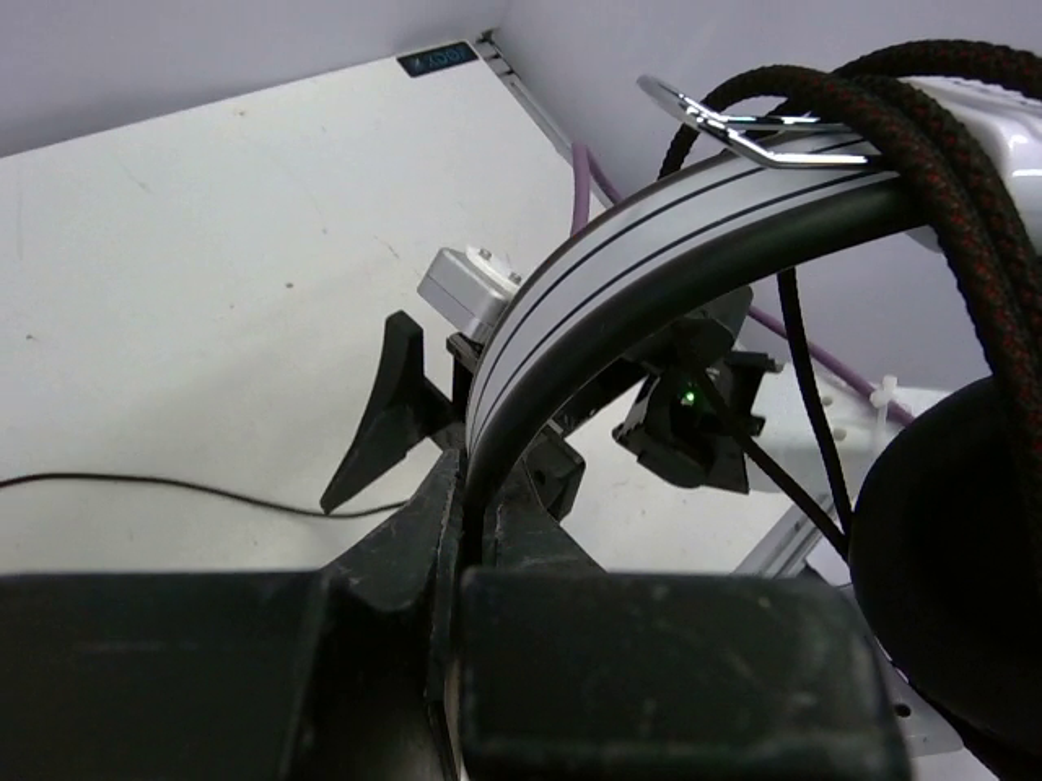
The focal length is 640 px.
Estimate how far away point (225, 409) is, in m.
0.535
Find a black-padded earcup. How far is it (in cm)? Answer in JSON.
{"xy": [946, 589], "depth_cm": 15.6}
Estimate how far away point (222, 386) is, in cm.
54.1
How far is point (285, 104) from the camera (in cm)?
67.5
